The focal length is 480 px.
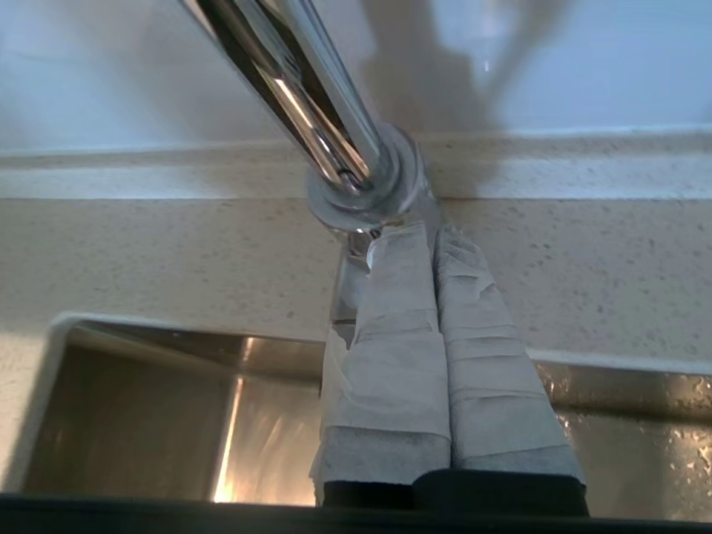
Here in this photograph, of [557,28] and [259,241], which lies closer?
[557,28]

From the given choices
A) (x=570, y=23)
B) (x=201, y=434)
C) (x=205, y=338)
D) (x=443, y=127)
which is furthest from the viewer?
(x=201, y=434)

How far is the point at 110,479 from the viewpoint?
0.39m

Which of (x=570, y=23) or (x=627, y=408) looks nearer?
(x=570, y=23)

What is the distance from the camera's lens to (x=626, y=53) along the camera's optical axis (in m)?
0.19

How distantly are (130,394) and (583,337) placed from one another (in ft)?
1.15

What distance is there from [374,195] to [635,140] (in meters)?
0.14

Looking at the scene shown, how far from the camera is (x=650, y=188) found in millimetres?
243

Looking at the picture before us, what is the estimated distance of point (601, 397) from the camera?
341 millimetres

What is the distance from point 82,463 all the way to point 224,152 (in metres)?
0.26

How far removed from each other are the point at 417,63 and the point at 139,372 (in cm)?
34.1

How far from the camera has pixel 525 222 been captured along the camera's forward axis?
0.27 m

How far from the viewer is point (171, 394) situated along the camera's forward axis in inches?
17.60

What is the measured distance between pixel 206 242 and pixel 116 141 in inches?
3.34

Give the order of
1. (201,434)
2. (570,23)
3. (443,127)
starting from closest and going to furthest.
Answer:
1. (570,23)
2. (443,127)
3. (201,434)

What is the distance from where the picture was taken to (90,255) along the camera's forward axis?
1.169 feet

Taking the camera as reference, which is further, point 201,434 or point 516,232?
point 201,434

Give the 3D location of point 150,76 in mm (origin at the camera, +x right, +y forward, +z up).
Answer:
(-105, 250, 98)

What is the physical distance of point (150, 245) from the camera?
34.2 centimetres

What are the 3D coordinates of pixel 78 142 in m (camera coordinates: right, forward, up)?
(-0.183, 0.325, 0.082)

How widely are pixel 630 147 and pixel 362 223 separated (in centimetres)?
14.6

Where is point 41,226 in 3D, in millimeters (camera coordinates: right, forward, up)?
(-243, 381, 31)

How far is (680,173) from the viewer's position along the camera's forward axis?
23.1 cm
